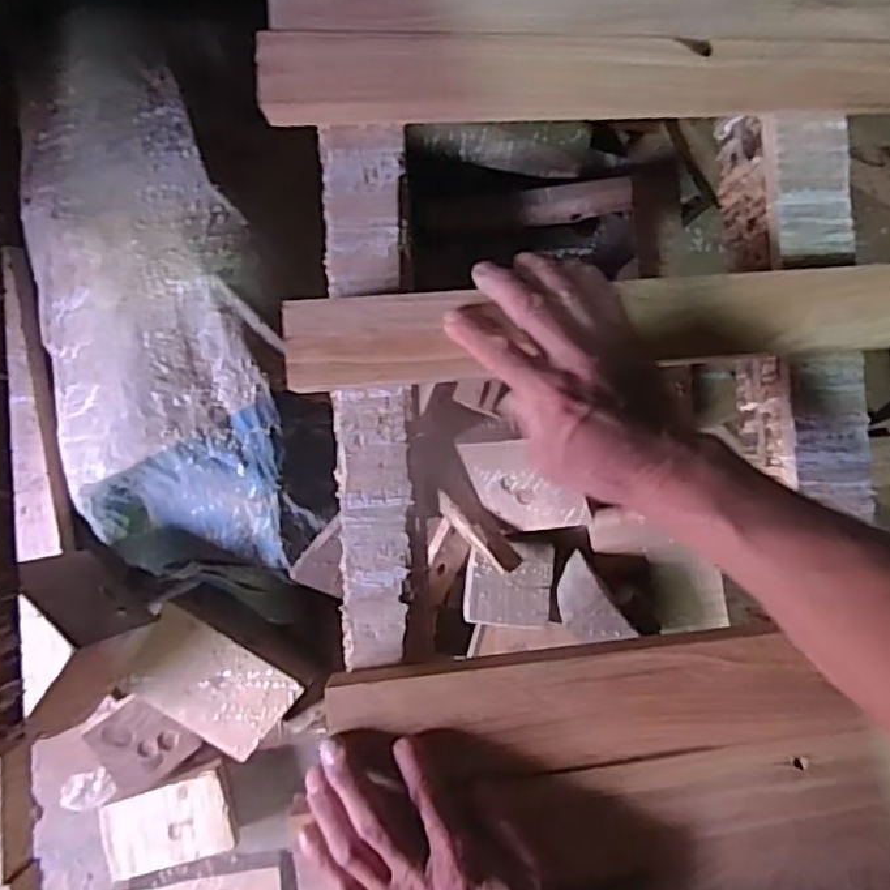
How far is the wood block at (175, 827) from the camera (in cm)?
112.6
